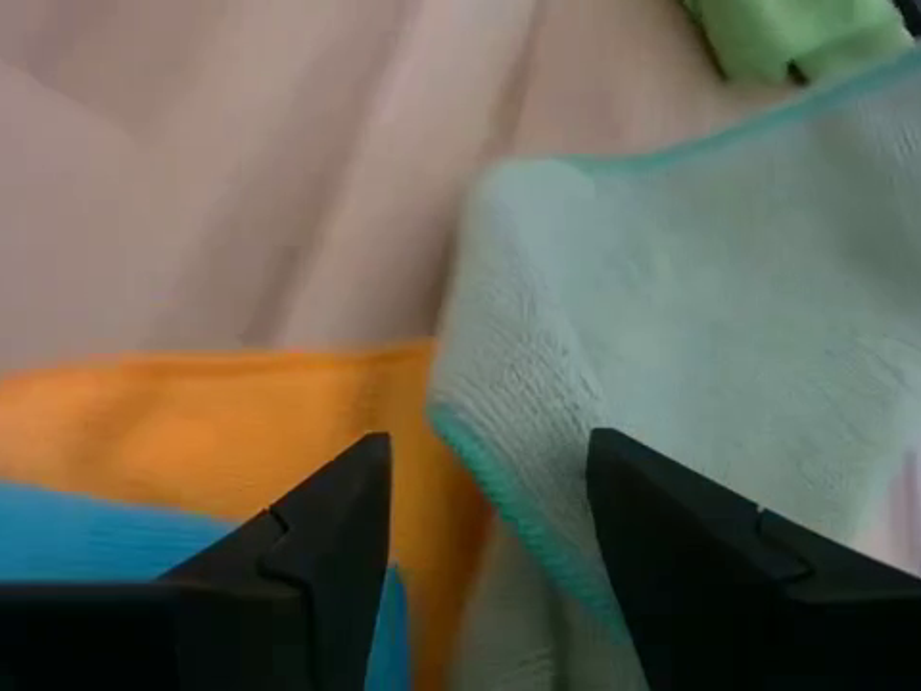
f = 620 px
(1) Estimate the vertical offset, in the gripper's own frame, from the end-effector axis to the sage green towel seen at (474,411). In mm, please. Roughly is fine.
Solution: Up 5 millimetres
(2) how far forward along the gripper's pointing direction is the orange towel seen at (198,432) relative to the finger tips
1: 17 millimetres
2: 30 millimetres
Solution: 1
(3) Say whether the arm needs to shift left or right to align with the orange towel seen at (198,432).
1: right
2: left
Solution: 2
